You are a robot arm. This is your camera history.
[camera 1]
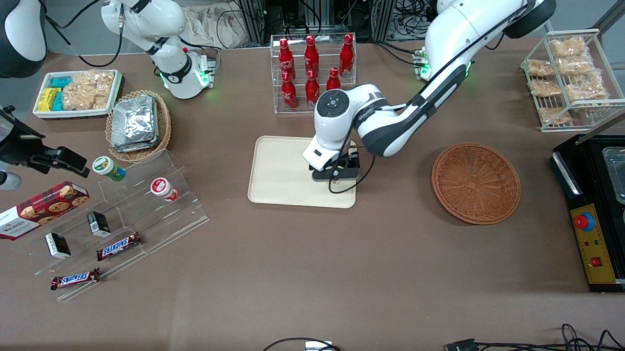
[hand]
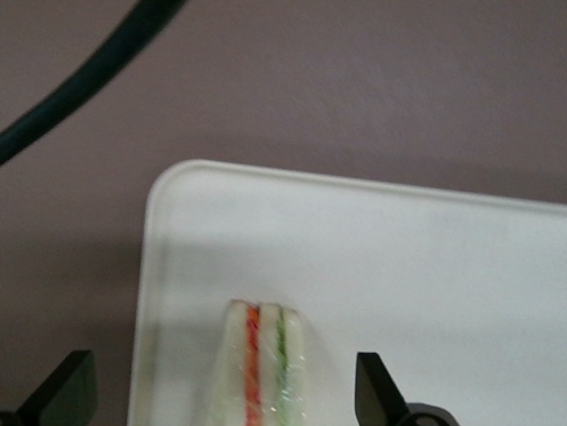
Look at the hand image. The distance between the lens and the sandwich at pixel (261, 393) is 24.5cm.
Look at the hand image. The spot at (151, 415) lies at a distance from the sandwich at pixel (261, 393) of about 10.6cm.
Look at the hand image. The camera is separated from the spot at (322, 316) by 29.8cm.
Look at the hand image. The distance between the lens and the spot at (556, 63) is 28.4cm.
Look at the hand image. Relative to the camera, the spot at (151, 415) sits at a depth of 30.1cm.
